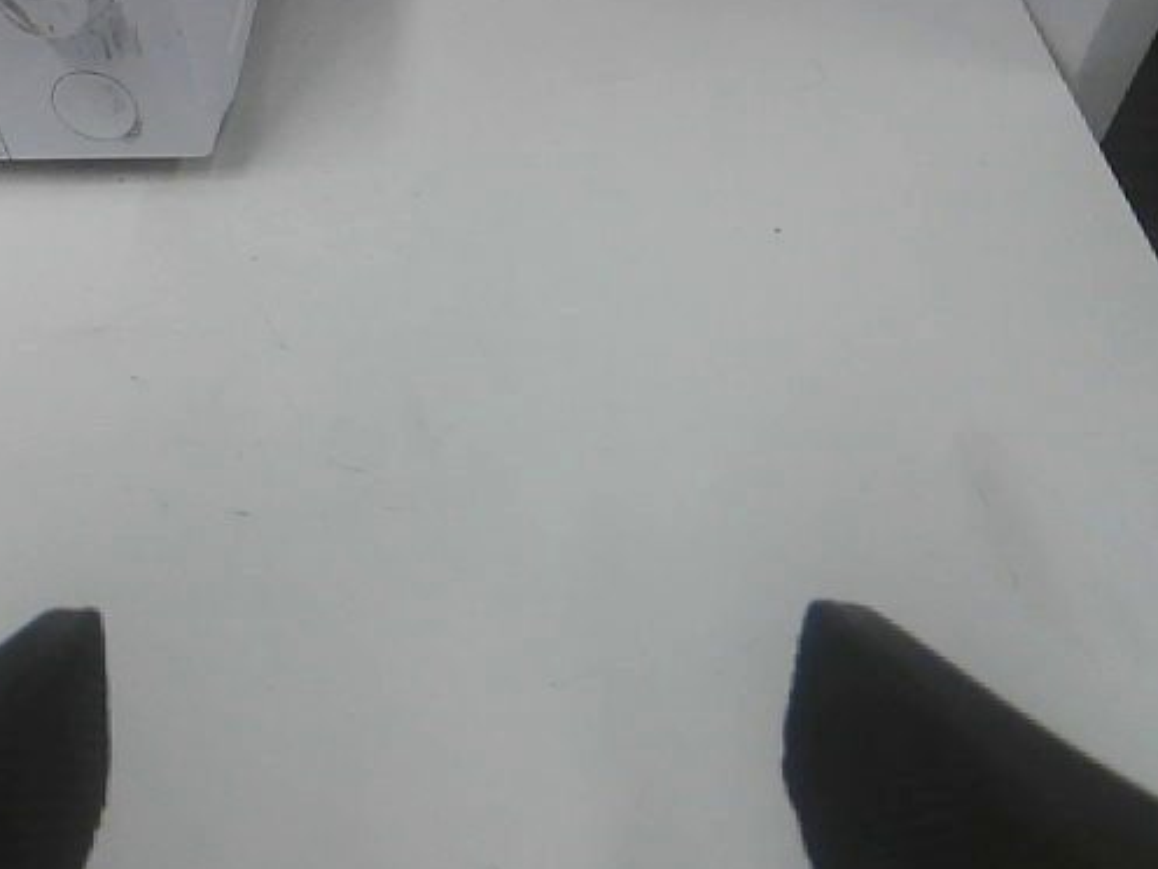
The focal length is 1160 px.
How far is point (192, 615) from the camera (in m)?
0.398
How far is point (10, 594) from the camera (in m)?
0.406
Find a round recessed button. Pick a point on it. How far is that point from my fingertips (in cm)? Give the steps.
Where the fingertips would meet: at (449, 690), depth ≈ 12.0 cm
Round recessed button: at (92, 103), depth ≈ 50.1 cm
Forward = object depth - fingertip depth = 50.1 - 12.0 = 38.1 cm
Right of the fingertips ≈ -15.2 cm
Down from the fingertips ≈ -15.2 cm
Total distance = sqrt(forward^2 + right^2 + down^2) = sqrt(38.1^2 + (-15.2)^2 + (-15.2)^2) = 43.7 cm
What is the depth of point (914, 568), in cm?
39.8
